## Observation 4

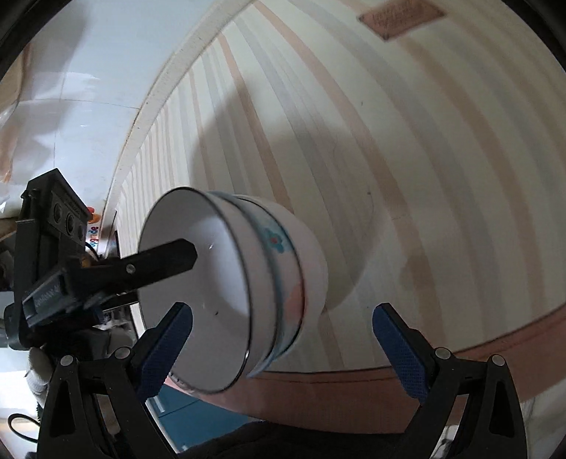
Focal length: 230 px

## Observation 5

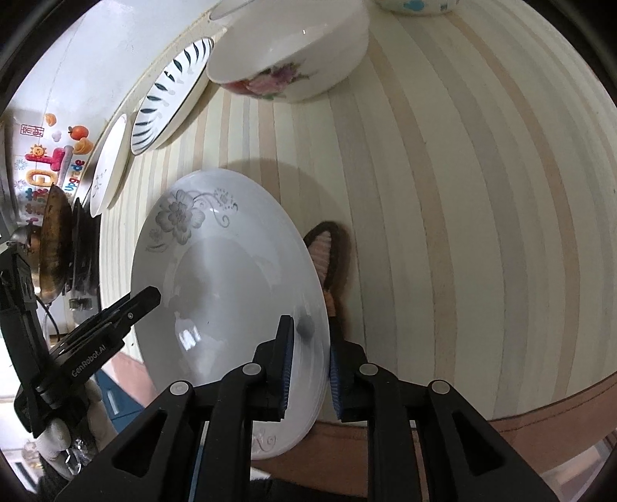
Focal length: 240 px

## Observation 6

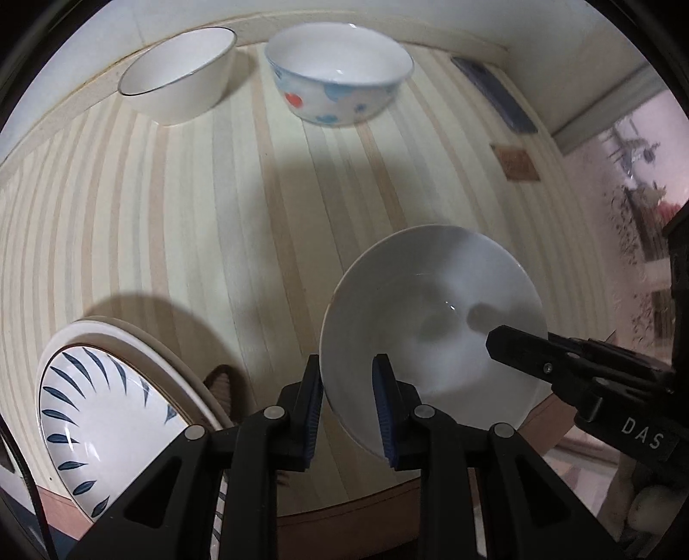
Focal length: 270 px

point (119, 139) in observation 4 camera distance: 0.393 m
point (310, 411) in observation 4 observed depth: 0.172 m
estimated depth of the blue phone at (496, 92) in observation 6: 0.248 m
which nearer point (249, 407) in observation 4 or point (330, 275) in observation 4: point (330, 275) in observation 4
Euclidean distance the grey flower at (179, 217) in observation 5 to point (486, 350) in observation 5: 0.219 m
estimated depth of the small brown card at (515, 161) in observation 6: 0.231 m
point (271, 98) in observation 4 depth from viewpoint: 0.192 m
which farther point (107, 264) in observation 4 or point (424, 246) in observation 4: point (424, 246) in observation 4
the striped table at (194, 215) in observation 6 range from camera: 0.163 m
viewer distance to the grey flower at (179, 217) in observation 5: 0.162 m
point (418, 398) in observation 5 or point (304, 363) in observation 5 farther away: point (304, 363) in observation 5
